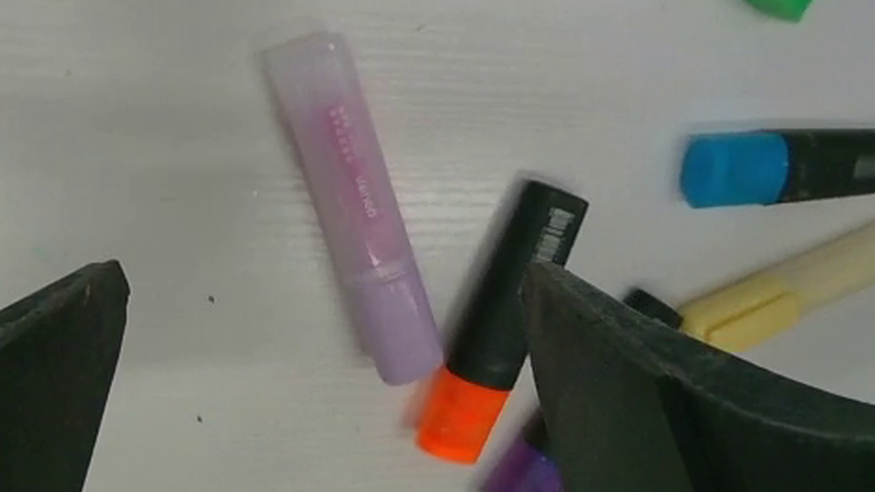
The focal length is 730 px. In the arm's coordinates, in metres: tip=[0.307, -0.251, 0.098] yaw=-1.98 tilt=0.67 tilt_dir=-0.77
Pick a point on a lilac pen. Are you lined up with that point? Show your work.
Lilac pen: at (311, 71)
Going straight down, the gripper lands at: (259, 182)
Gap right in the image ~ 0.017 m
Gap up in the image ~ 0.034 m
Image right, in the arm's axes = (cos(yaw), sin(yaw)) = (cos(-1.98), sin(-1.98)) = (-0.398, -0.917)
Image up, in the arm's axes = (-sin(yaw), cos(yaw)) = (0.917, -0.398)
Move = gap right * image right + gap up * image up = 0.017 * (-0.398, -0.917) + 0.034 * (0.917, -0.398) = (0.024, -0.029) m
Target = tip + move = (0.307, -0.251) + (0.024, -0.029) = (0.331, -0.280) m
Distance to move = sqrt(0.024**2 + (-0.029)**2) = 0.038 m
Lined up (within 0.02 m)? 0.038 >= 0.02, so no
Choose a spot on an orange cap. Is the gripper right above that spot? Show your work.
Orange cap: at (464, 410)
Going straight down, the gripper lands at: (259, 182)
Gap right in the image ~ 0.068 m
Gap up in the image ~ -0.086 m
Image right, in the arm's axes = (cos(yaw), sin(yaw)) = (cos(-1.98), sin(-1.98)) = (-0.398, -0.917)
Image up, in the arm's axes = (-sin(yaw), cos(yaw)) = (0.917, -0.398)
Move = gap right * image right + gap up * image up = 0.068 * (-0.398, -0.917) + (-0.086) * (0.917, -0.398) = (-0.106, -0.028) m
Target = tip + move = (0.307, -0.251) + (-0.106, -0.028) = (0.201, -0.279) m
Distance to move = sqrt((-0.106)**2 + (-0.028)**2) = 0.110 m
Lined up (within 0.02 m)? 0.110 >= 0.02, so no
